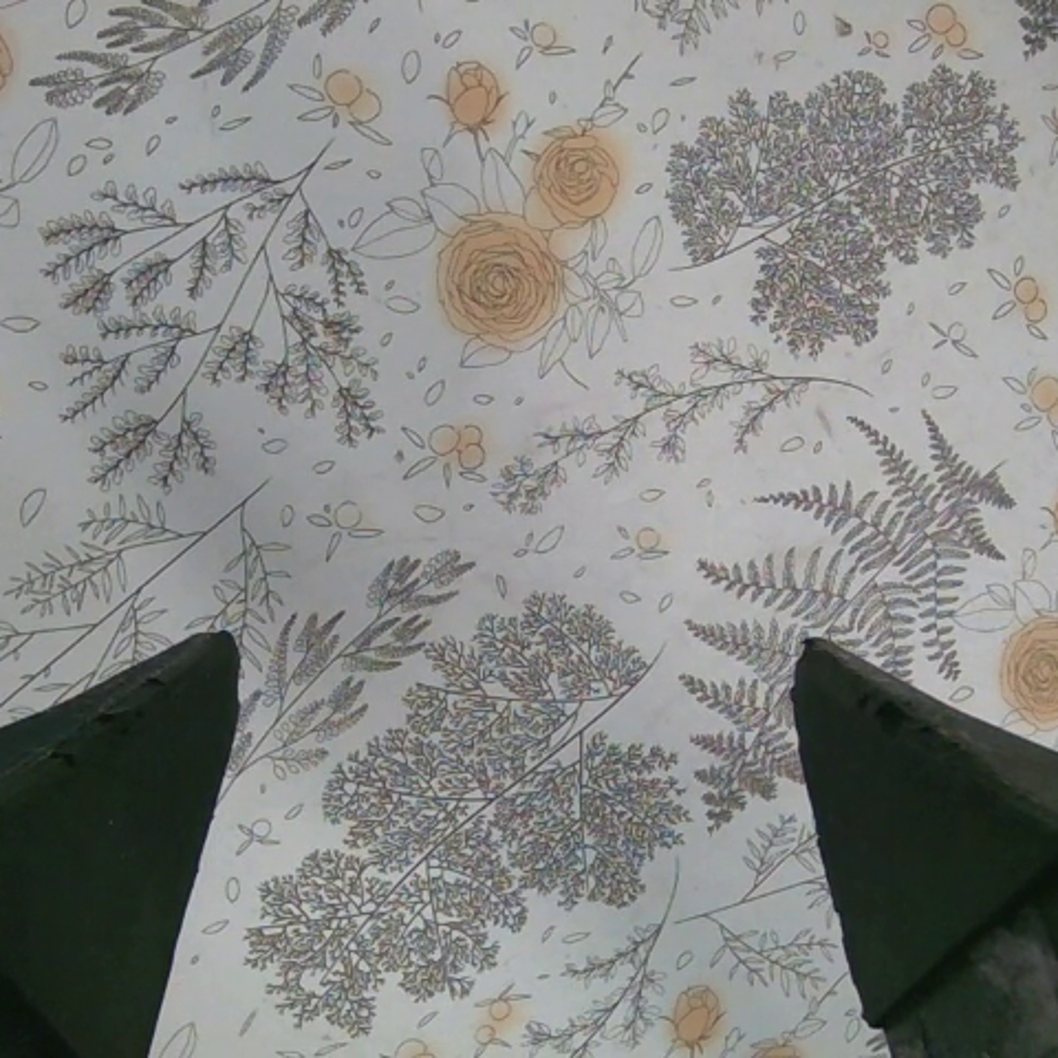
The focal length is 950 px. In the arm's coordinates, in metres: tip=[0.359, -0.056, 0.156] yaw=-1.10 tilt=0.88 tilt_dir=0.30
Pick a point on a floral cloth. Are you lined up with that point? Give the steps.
Floral cloth: pixel (541, 351)
Spot straight below the gripper: (419, 598)
Offset right in the picture ≈ 0.037 m
Offset up in the picture ≈ 0.075 m
Picture right, in the arm's axes = (cos(yaw), sin(yaw)) = (cos(-1.10), sin(-1.10)) = (0.454, -0.891)
Picture up, in the arm's axes = (-sin(yaw), cos(yaw)) = (0.891, 0.454)
Move = offset right × picture right + offset up × picture up = 0.037 × (0.454, -0.891) + 0.075 × (0.891, 0.454) = (0.084, 0.001) m
Goal = tip + move = (0.359, -0.056) + (0.084, 0.001) = (0.443, -0.055) m
Distance to move = √(0.084² + 0.001²) = 0.084 m
Lined up (within 0.02 m)? 0.084 ≥ 0.02, so no
